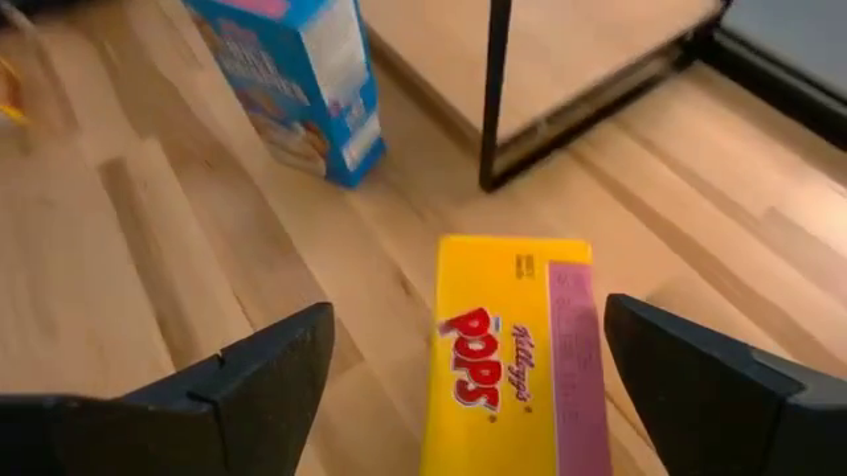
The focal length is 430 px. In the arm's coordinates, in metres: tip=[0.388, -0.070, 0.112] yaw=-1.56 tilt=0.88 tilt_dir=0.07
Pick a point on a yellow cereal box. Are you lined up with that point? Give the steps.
Yellow cereal box: at (516, 423)
Spot straight below the gripper: (471, 314)
Offset right in the picture: about 0.010 m
Offset up in the picture: about -0.026 m
Picture right, in the arm's axes = (cos(yaw), sin(yaw)) = (cos(-1.56), sin(-1.56)) = (0.011, -1.000)
Picture up, in the arm's axes = (-sin(yaw), cos(yaw)) = (1.000, 0.011)
Move = offset right * picture right + offset up * picture up = 0.010 * (0.011, -1.000) + (-0.026) * (1.000, 0.011) = (-0.026, -0.010) m
New position = tip + move = (0.388, -0.070) + (-0.026, -0.010) = (0.362, -0.080) m
Length of the move = sqrt((-0.026)^2 + (-0.010)^2) = 0.028 m
Lined up (within 0.02 m)? 0.028 >= 0.02, so no
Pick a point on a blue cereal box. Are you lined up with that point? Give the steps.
Blue cereal box: at (286, 44)
Spot straight below the gripper: (471, 314)
Offset right in the picture: about -0.075 m
Offset up in the picture: about 0.128 m
Picture right, in the arm's axes = (cos(yaw), sin(yaw)) = (cos(-1.56), sin(-1.56)) = (0.011, -1.000)
Picture up, in the arm's axes = (-sin(yaw), cos(yaw)) = (1.000, 0.011)
Move = offset right * picture right + offset up * picture up = -0.075 * (0.011, -1.000) + 0.128 * (1.000, 0.011) = (0.127, 0.076) m
New position = tip + move = (0.388, -0.070) + (0.127, 0.076) = (0.515, 0.006) m
Length of the move = sqrt(0.127^2 + 0.076^2) = 0.148 m
Lined up (within 0.02 m)? 0.148 >= 0.02, so no
